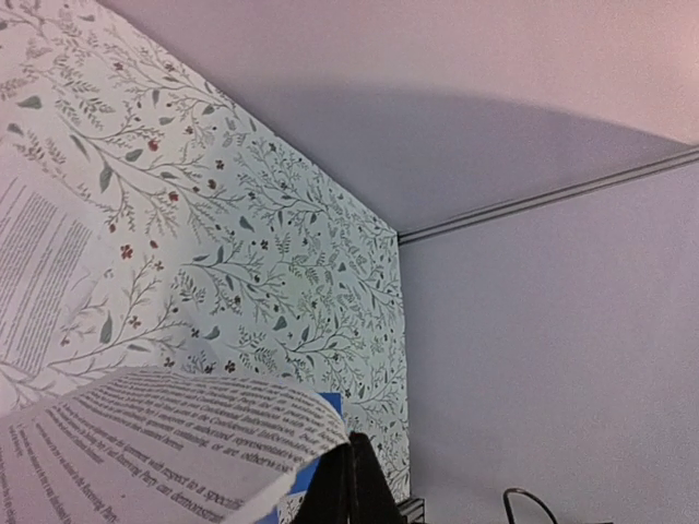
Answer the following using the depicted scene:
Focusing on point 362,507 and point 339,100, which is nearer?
point 362,507

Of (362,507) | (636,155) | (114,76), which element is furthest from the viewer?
(636,155)

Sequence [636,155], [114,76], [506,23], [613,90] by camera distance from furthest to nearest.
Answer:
[636,155]
[613,90]
[506,23]
[114,76]

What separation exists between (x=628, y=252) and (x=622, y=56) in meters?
0.479

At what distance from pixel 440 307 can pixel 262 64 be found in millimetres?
733

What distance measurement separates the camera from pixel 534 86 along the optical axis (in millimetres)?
560

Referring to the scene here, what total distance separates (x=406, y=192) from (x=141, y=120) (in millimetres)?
622

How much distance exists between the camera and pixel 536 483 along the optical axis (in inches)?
26.74

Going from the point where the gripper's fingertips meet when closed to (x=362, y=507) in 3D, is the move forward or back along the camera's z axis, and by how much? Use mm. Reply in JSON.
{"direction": "back", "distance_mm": 33}

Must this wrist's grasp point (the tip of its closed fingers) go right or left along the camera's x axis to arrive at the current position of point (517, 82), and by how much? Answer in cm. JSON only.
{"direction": "right", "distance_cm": 29.8}

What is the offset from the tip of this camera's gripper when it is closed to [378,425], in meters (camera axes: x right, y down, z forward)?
(0.066, 0.298, 0.628)

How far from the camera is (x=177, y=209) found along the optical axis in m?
0.444

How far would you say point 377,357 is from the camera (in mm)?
787

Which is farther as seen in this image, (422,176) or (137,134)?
(422,176)

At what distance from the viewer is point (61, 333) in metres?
0.284

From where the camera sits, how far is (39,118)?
0.958ft

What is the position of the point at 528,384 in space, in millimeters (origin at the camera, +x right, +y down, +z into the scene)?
(431, 304, 777)

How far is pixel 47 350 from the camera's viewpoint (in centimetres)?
26.6

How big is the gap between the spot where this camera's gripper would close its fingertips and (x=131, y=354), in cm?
34.7

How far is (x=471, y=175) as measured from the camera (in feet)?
2.679

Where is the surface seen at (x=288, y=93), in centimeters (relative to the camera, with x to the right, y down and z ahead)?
(-9.7, -27.7, 58.5)

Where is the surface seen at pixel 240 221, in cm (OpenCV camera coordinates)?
(-15.8, -5.3, 54.0)

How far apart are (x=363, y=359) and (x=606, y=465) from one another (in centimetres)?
62.3

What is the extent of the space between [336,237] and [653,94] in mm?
740

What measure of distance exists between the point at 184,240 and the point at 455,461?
80.1cm

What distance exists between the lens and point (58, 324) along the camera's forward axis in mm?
283

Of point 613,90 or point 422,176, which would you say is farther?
point 422,176
